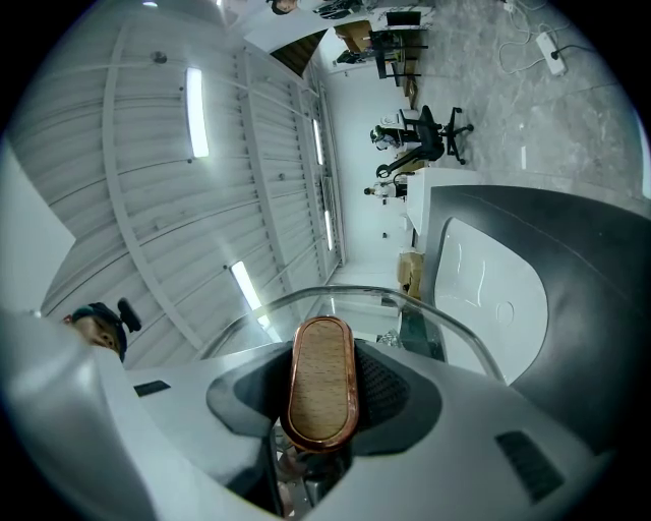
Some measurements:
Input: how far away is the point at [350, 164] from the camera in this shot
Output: ~4.19 metres
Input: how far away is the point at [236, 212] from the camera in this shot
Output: ~2.00 metres
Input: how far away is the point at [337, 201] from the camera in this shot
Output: ~4.68 metres
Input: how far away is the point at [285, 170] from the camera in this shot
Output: ~2.88 metres
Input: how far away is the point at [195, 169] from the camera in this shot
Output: ~1.32 metres
